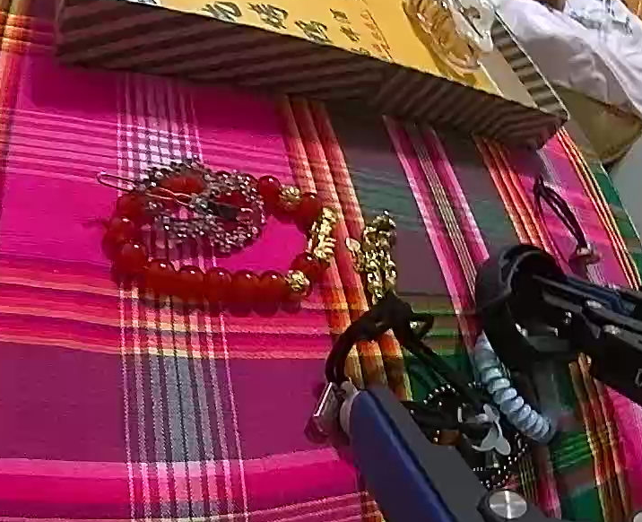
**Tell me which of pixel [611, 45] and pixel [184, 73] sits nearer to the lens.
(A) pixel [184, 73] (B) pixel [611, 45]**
A

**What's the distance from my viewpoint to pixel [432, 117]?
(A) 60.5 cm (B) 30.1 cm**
B

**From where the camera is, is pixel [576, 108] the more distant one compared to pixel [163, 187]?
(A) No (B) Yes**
B

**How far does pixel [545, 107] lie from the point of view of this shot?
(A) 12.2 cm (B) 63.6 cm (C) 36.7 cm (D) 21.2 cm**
C

